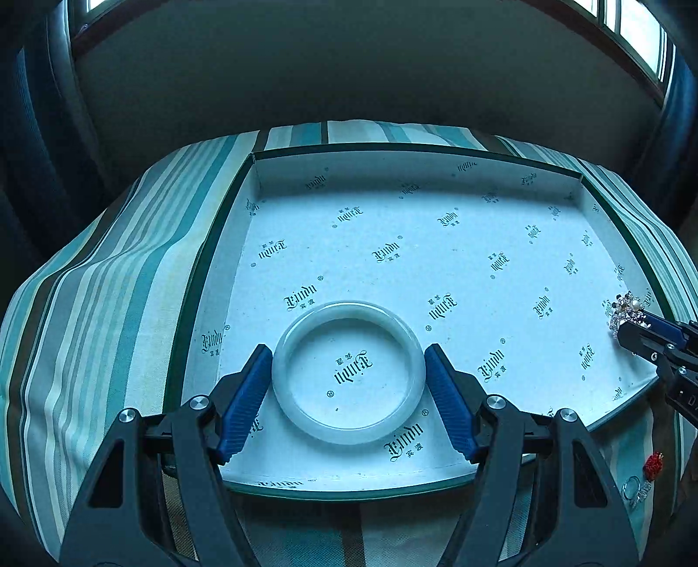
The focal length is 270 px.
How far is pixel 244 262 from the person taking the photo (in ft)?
0.530

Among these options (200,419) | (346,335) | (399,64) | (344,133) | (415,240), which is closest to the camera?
(200,419)

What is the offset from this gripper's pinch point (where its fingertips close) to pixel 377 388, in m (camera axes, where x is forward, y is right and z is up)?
(-0.015, 0.014, -0.014)

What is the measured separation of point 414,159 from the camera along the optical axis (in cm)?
19.3

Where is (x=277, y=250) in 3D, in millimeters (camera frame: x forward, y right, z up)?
(167, -46, 21)

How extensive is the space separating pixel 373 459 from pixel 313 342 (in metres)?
0.064

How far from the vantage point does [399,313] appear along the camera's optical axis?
139 mm

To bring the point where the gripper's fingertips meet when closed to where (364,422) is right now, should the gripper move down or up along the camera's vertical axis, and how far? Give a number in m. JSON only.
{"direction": "down", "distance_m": 0.026}

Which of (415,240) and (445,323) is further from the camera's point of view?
(415,240)

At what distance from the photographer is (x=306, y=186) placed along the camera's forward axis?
0.667ft

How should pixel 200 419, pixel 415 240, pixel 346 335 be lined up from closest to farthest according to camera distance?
1. pixel 200 419
2. pixel 346 335
3. pixel 415 240

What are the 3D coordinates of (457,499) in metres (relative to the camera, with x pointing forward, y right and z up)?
(0.082, 0.048, -0.096)

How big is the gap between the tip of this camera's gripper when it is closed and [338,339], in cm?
0.8

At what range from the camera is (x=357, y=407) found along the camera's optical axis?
11.0 cm

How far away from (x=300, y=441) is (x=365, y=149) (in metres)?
0.195

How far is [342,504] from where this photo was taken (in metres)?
0.084

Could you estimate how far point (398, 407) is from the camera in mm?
107

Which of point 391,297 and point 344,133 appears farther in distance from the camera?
point 344,133

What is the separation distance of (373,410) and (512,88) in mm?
748

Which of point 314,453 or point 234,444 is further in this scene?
point 314,453

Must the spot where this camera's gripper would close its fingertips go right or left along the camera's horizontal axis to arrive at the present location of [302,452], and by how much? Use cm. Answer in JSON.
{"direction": "left", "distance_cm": 1.9}

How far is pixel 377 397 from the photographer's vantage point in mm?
113

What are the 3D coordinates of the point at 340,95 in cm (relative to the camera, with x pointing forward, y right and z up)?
(47.9, -1.7, 40.7)

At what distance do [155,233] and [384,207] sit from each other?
21.7 centimetres

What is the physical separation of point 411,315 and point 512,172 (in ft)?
0.577

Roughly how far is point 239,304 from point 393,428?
4.11 inches

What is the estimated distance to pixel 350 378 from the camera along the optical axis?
119 millimetres
